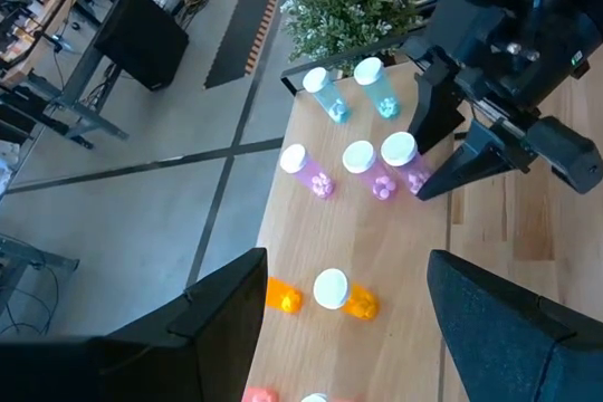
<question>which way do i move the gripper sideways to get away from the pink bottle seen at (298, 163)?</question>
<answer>right</answer>
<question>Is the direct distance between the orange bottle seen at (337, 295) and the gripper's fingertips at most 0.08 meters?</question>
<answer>no</answer>
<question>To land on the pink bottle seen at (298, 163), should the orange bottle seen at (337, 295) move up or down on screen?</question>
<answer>up</answer>
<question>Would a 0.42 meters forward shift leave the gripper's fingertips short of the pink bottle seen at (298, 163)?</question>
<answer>no</answer>
